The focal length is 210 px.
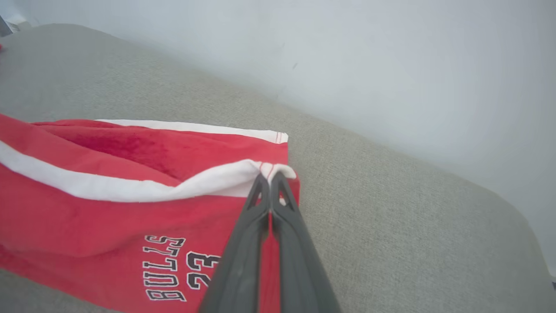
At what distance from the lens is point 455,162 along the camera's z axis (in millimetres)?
470

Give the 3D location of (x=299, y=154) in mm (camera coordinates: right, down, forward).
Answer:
(29, -28, 303)

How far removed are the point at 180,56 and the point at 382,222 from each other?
0.633 metres

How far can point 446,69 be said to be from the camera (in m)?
0.367

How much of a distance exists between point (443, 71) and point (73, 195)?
0.537m

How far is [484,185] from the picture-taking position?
1.560 feet

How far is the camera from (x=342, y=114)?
505 millimetres

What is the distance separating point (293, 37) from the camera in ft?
1.419

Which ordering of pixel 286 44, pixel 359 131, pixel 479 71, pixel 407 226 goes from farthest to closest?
pixel 359 131, pixel 286 44, pixel 479 71, pixel 407 226

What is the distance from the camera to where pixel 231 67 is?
0.538 m

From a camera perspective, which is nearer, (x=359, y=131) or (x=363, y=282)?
(x=363, y=282)

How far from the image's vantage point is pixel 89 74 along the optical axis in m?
0.329

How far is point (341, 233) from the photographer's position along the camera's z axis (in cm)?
24.1

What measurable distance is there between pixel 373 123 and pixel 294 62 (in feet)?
0.743

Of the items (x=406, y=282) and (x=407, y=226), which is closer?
(x=406, y=282)

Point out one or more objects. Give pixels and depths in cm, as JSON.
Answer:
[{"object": "shorts", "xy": [109, 217], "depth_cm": 15.3}]

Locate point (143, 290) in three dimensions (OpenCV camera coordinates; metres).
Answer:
(-0.104, 0.089, 0.158)
